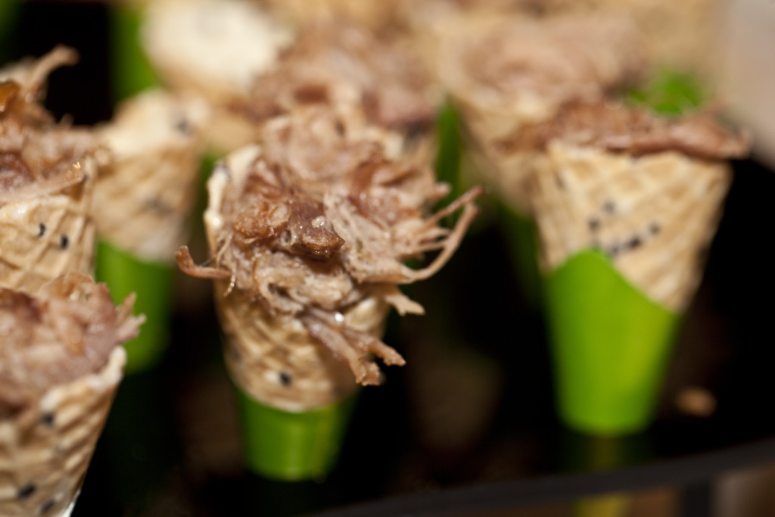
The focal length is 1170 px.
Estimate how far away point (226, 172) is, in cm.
24.8
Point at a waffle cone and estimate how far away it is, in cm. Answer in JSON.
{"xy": [279, 335], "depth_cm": 23.9}
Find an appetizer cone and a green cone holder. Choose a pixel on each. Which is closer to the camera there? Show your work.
Appetizer cone: pixel (316, 271), depth ~ 23.0 cm
Green cone holder: pixel (606, 347), depth ~ 29.5 cm
Depths: 23.0 < 29.5
Closer: appetizer cone
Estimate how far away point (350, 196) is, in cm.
23.8
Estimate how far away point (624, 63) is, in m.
0.338
